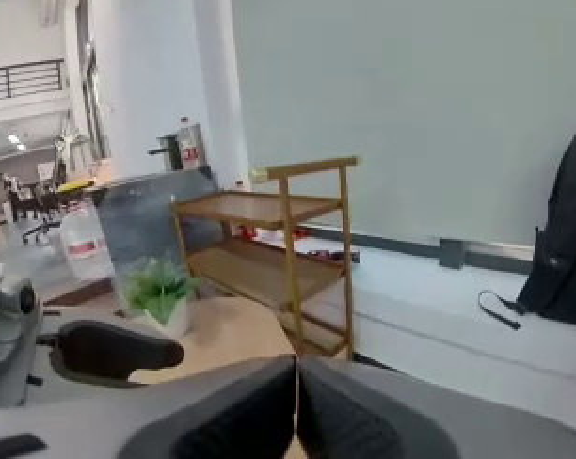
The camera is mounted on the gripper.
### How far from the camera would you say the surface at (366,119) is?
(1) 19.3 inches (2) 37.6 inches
2

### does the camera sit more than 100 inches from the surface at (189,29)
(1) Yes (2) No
2

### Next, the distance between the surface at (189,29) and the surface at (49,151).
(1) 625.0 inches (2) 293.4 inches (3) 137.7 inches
2

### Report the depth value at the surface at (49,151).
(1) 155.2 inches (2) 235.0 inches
2

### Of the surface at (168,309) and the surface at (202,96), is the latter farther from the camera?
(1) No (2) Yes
2

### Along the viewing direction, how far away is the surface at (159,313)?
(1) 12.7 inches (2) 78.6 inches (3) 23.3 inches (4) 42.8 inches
3

